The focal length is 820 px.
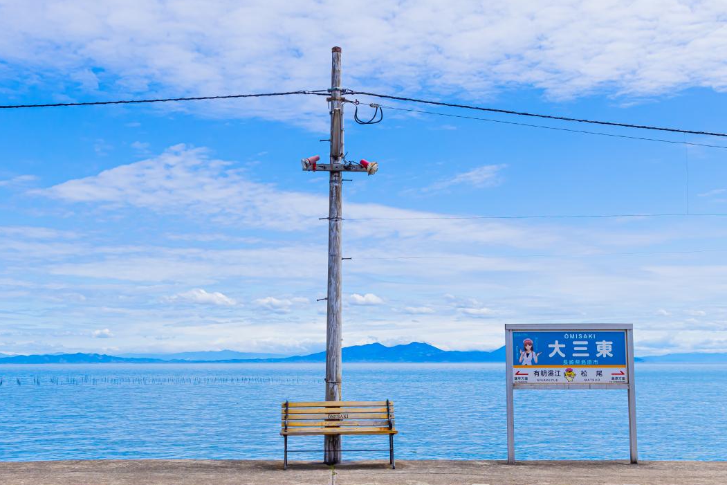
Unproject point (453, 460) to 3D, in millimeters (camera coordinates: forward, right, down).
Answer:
(10980, 1206, 2935)

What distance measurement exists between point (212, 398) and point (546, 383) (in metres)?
71.0

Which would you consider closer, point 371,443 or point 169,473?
point 169,473

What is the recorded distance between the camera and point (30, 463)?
1010 centimetres

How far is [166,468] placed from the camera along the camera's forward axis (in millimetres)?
9772

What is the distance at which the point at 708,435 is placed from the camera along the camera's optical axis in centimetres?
4480

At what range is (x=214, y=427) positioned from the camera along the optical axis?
46042 millimetres

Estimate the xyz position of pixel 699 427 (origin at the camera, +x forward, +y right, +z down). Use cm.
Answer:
(4919, 1992, 1104)

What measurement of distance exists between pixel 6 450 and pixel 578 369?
3252 cm

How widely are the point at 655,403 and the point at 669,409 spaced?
8754 mm

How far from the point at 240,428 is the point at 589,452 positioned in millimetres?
19439

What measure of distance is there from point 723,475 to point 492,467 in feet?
8.53

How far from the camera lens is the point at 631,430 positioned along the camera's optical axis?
10788 mm

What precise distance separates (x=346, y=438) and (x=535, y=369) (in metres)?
24.9

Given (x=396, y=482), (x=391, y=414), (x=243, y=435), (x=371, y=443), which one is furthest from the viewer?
(x=243, y=435)

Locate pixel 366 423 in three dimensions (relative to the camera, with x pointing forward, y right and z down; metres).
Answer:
(10.24, 0.03, 2.27)

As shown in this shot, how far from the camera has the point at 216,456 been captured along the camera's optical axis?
113ft

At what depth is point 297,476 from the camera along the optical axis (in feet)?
30.5

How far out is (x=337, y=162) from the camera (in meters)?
11.3

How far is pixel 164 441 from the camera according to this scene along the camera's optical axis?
127ft

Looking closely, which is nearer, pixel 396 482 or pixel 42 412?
pixel 396 482

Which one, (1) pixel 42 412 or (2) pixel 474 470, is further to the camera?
(1) pixel 42 412

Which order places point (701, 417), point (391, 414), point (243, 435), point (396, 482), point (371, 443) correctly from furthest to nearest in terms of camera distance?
point (701, 417) → point (243, 435) → point (371, 443) → point (391, 414) → point (396, 482)
